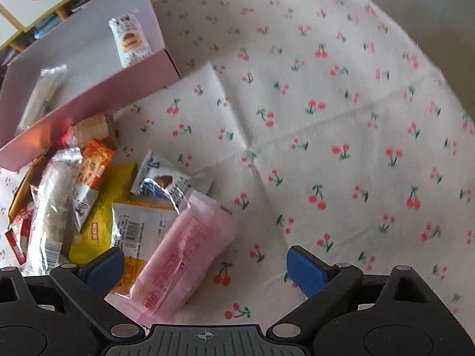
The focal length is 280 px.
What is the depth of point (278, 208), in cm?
19.2
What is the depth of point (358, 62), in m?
0.205
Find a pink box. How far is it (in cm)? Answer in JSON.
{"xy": [88, 102], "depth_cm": 24.8}
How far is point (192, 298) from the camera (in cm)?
18.8
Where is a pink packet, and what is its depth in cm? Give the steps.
Position in the image: (179, 258)
Edges: (157, 248), (202, 280)
Apparent size = √((202 − 157)² + (280 − 248)²) = 55 px
Actual size ≈ 3.7 cm
Depth = focal length × actual size ÷ apparent size = 280 × 3.7 ÷ 55 = 18.8 cm
